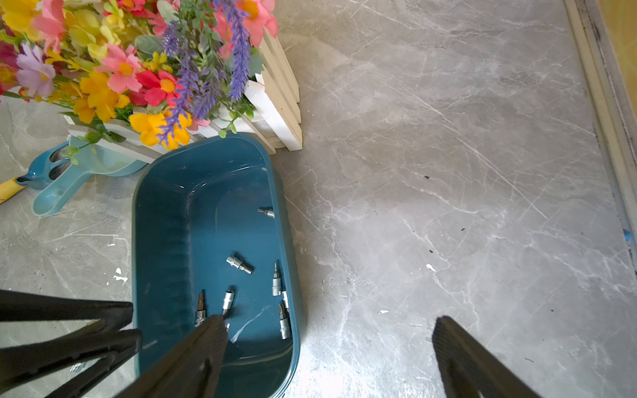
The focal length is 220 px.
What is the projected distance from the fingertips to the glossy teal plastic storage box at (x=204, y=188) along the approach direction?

around 21.8 centimetres

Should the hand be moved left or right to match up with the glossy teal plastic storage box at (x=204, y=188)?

left

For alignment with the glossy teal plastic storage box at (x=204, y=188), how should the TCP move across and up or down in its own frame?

left: 16.9 centimetres and down: 3.7 centimetres

